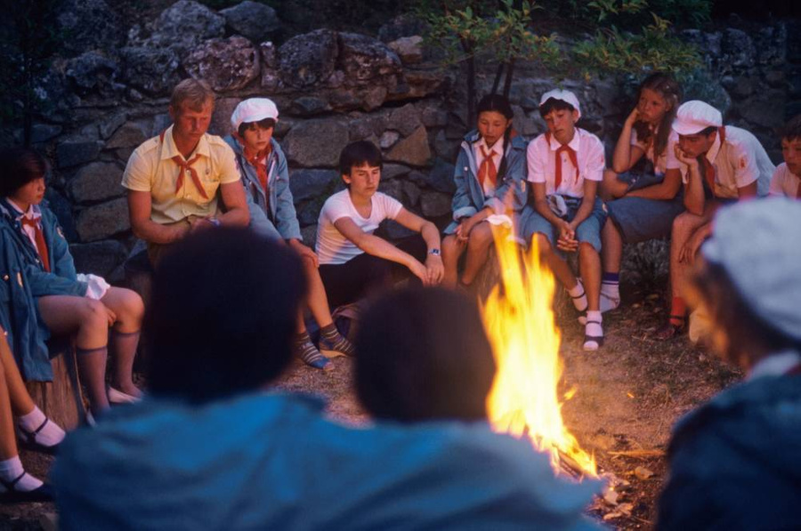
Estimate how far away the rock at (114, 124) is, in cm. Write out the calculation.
Edge pixels: (99, 137), (126, 113)
Actual size ≈ 23.7 cm
Apparent size = √((126 - 99)² + (137 - 113)²) = 36 px
Focal length ≈ 910 px
Depth = focal length · actual size / apparent size = 910 · 23.7 / 36 = 599.1 cm
